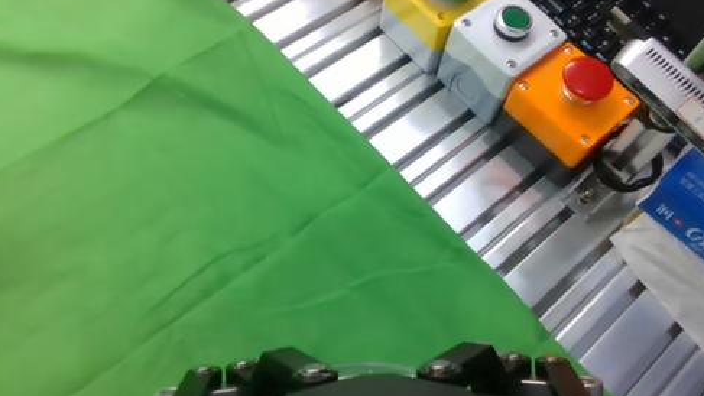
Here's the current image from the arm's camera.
<question>Give the depth of the spot at pixel column 508, row 220 relative to the camera.</question>
<answer>53 cm</answer>
<question>The spot at pixel column 269, row 84 is how far from the camera?</question>
<answer>56 cm</answer>
<question>Taking the spot at pixel column 336, row 364 as the reference, how far behind it is the spot at pixel column 324, row 81 in depth?</question>
<answer>11 cm</answer>
<question>How far apart, point to point, are the spot at pixel column 185, row 125 and the spot at pixel column 589, row 243?</question>
<answer>34 cm</answer>
<question>Report the point-to-point distance between the spot at pixel column 425, row 337 and the spot at pixel column 324, row 81.</question>
<answer>24 cm</answer>
<question>From this vantage point, how far off is the spot at pixel column 425, row 337?</question>
<answer>48 cm</answer>
<question>I want to know how far the spot at pixel column 589, row 243 is from the camera.</question>
<answer>53 cm</answer>
